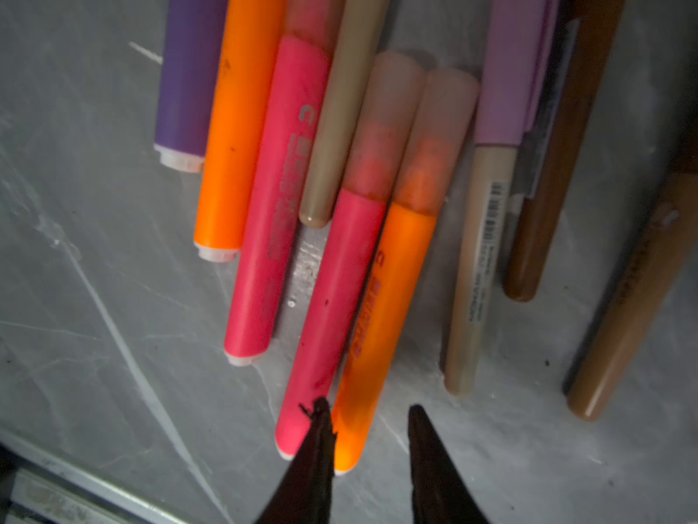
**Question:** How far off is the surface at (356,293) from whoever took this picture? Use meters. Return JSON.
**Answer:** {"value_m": 0.096}

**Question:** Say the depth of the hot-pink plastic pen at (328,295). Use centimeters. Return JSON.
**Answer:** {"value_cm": 9.4}

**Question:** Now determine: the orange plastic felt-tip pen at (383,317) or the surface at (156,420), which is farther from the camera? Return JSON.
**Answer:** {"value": "surface at (156,420)"}

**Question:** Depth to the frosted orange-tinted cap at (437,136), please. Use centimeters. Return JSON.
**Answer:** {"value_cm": 7.9}

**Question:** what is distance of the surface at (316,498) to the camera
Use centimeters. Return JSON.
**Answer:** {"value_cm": 6.5}

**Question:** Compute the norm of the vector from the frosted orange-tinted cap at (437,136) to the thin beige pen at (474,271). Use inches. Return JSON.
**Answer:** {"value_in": 1.5}

